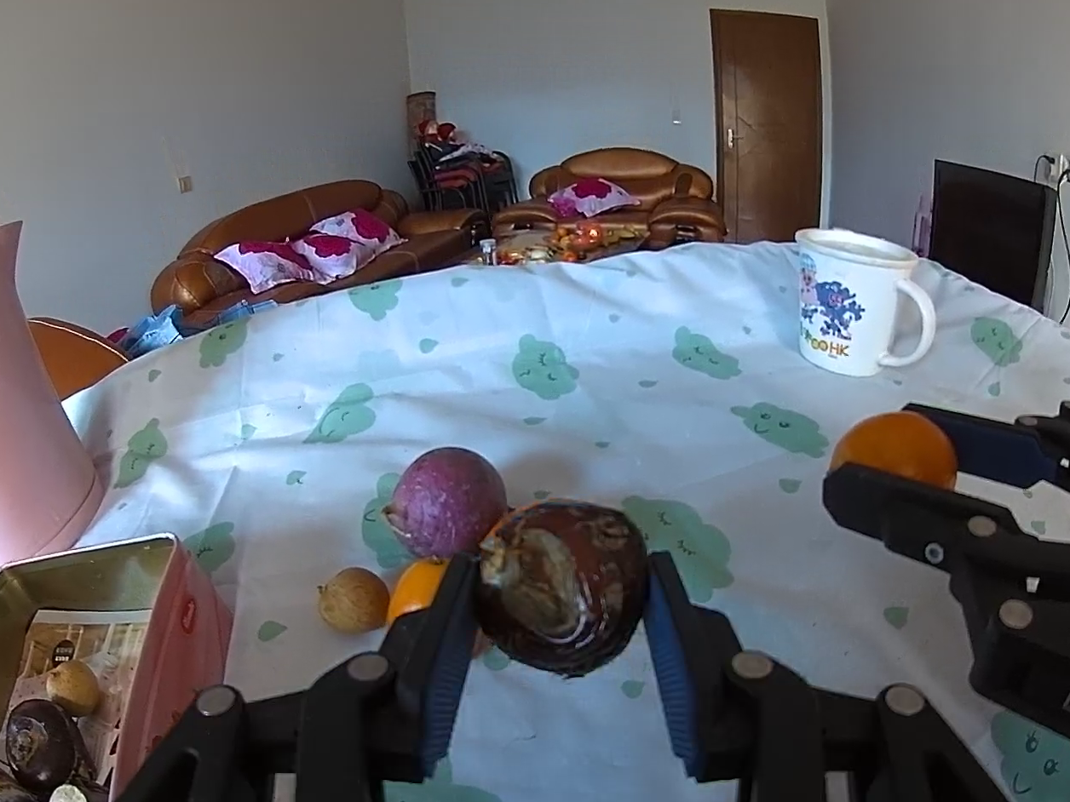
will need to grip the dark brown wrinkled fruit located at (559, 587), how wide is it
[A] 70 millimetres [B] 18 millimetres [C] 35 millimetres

C

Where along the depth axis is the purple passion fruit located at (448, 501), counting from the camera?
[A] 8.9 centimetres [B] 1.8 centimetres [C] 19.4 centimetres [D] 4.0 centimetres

C

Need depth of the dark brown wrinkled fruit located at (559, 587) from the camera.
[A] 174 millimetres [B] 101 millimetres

B

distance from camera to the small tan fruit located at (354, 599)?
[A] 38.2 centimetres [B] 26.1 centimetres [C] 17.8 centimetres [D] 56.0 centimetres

C

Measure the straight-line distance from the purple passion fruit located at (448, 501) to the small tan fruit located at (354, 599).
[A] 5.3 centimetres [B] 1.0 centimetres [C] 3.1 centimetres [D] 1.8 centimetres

A

